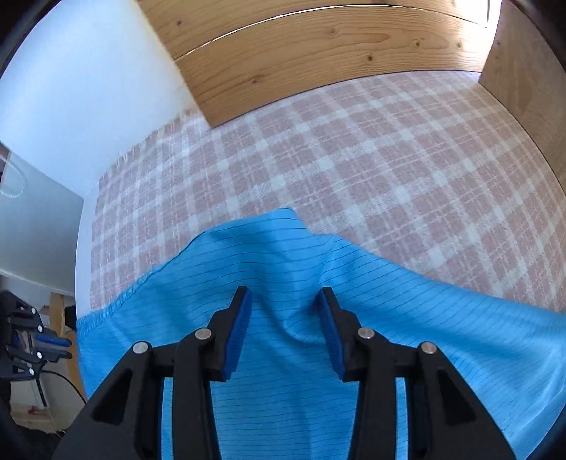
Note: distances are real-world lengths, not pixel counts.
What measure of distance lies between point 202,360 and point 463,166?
0.757 feet

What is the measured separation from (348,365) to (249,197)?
142mm

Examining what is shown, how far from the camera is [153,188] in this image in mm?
209

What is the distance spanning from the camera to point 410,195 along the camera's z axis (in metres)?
0.143

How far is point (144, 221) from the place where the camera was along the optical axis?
0.640 feet

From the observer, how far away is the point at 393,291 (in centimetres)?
11.3

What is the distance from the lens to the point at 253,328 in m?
0.121

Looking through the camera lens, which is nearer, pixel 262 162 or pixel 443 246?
pixel 443 246

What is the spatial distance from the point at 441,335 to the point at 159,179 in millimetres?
291

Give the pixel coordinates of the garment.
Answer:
(276, 248)

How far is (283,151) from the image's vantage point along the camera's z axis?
182mm

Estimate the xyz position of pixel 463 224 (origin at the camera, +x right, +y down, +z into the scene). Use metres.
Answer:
(0.138, -0.009, 0.125)

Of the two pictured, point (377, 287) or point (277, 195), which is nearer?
point (377, 287)

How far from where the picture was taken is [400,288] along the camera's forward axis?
0.112 metres

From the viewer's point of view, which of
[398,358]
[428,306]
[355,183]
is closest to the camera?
[398,358]

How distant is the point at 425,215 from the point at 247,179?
147mm

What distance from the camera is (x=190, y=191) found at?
0.191 meters

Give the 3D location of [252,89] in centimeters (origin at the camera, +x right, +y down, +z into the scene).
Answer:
(-3.3, -15.5, 19.0)
